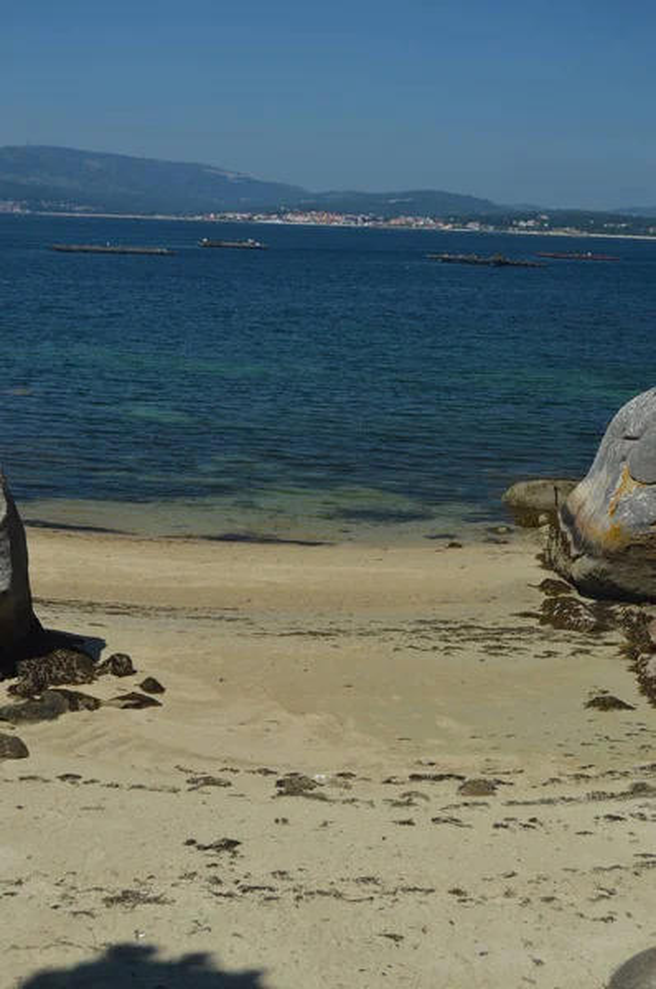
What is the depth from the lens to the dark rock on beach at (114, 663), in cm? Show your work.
Opposite edges: (98, 666), (135, 672)
Physical size across the line of sight ≈ 38.2 cm
Size in the image = √((135 − 98)² + (672 − 666)²) = 37 px
Focal length ≈ 1340 px
Depth = focal length × physical size / size in the image = 1340 × 38.2 / 37 = 1383.5 cm
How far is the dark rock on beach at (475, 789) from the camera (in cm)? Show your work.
Opposite edges: (459, 788), (495, 788)
Physical size across the line of sight ≈ 28.7 cm
Size in the image = 495 − 459 = 36 px
Depth = focal length × physical size / size in the image = 1340 × 28.7 / 36 = 1068.3 cm
